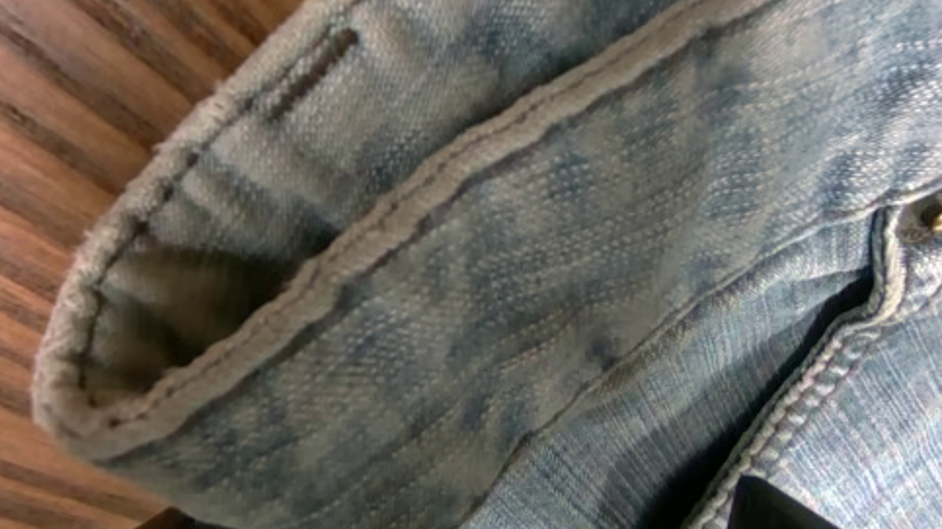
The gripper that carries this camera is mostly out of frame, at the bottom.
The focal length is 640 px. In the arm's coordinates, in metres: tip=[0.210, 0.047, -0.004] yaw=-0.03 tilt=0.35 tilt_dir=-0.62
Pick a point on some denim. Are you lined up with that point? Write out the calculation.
Denim: pixel (527, 272)
Spot straight below the gripper: (487, 508)
Gap right in the image ≈ 0.002 m
Gap up in the image ≈ 0.048 m
Image right, in the arm's axes = (cos(yaw), sin(yaw)) = (cos(-0.03), sin(-0.03)) = (1.000, -0.030)
Image up, in the arm's axes = (-sin(yaw), cos(yaw)) = (0.030, 1.000)
Move = gap right × image right + gap up × image up = 0.002 × (1.000, -0.030) + 0.048 × (0.030, 1.000) = (0.003, 0.048) m
Goal = tip + move = (0.210, 0.047) + (0.003, 0.048) = (0.213, 0.095) m
Length of the move = √(0.003² + 0.048²) = 0.048 m
Lined up (within 0.02 m)? 0.048 ≥ 0.02, so no
